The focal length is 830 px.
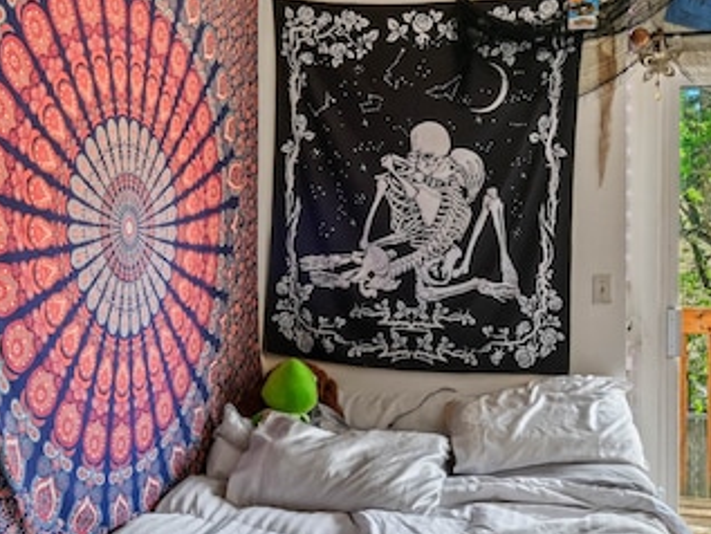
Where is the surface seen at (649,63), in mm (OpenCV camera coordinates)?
(1000, -690, 2786)

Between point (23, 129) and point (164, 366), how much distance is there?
2.81 feet

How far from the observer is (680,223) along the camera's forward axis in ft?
9.83

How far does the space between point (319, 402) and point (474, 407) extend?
1.79 ft

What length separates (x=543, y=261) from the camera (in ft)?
9.39

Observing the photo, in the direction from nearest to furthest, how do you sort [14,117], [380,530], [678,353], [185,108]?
[14,117], [380,530], [185,108], [678,353]

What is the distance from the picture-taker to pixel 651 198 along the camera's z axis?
2969 millimetres

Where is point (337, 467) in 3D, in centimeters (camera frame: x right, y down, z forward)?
(-5, 57, 236)

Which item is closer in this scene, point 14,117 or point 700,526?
point 14,117

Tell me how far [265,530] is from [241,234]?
1.09 meters

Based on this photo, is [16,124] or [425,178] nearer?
[16,124]

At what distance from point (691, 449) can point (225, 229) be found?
193 cm

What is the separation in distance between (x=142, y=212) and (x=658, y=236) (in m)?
1.82

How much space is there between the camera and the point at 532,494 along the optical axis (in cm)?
231

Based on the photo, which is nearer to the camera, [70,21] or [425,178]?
[70,21]

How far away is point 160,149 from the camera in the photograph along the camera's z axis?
7.73 ft

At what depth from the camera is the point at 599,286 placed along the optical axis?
2855mm

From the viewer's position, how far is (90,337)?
2040 millimetres

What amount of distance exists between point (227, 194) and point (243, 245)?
21 cm

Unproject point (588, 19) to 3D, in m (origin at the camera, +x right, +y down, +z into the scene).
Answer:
(0.79, -0.84, 2.79)

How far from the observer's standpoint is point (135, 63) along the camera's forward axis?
2.22 m

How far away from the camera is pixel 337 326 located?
3.02m

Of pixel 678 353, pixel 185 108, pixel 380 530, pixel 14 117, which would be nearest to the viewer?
pixel 14 117
